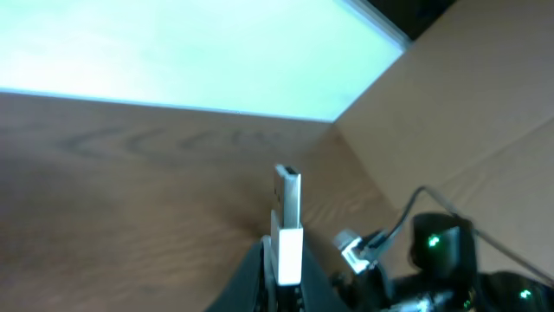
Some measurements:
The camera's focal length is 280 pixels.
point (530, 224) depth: 75 cm
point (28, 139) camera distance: 39 cm
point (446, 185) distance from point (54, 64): 100 cm
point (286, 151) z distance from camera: 79 cm
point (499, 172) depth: 78 cm
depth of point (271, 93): 76 cm
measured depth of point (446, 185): 87 cm
